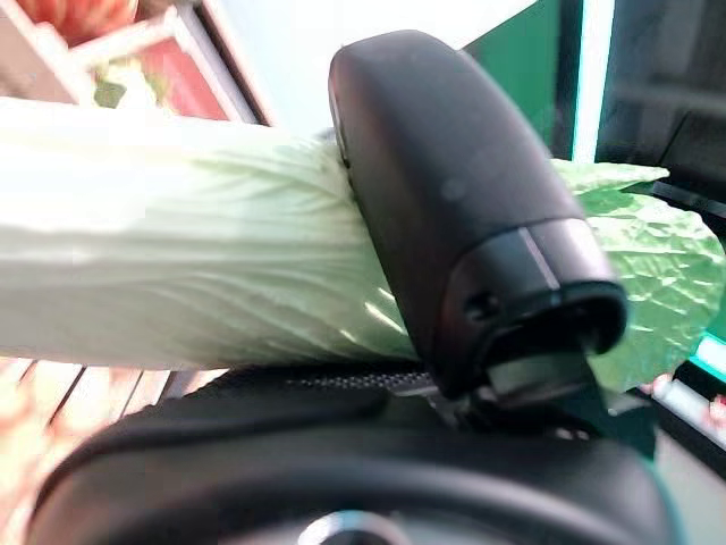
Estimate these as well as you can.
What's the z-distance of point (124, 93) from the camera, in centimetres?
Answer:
roughly 45.2cm
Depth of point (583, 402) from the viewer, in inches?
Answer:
roughly 2.1in
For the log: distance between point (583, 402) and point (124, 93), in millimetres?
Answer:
roughly 581mm
